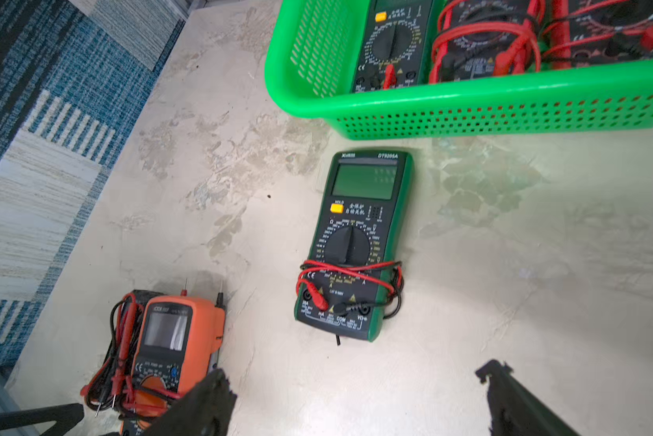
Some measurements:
To get my fingers lined up with the green multimeter, which way and how far do I move sideways? Use a full sentence. -> Taken left-right from the claw, the green multimeter is located 9 mm right.
What lateral correction lines the TCP up with the green basket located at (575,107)? Use a full sentence. -> Measured left/right from the fingertips, the green basket sits 159 mm right.
Based on the hand-eye camera, up or down to aim at the green multimeter? Use a full sentence. -> Going by the hand-eye camera, the hand must shift toward the green multimeter up.
Along the gripper's pointing direction, how far is the fingertip plane from the green multimeter? Use a full sentence. -> The along-axis distance from the fingertips to the green multimeter works out to 192 mm.
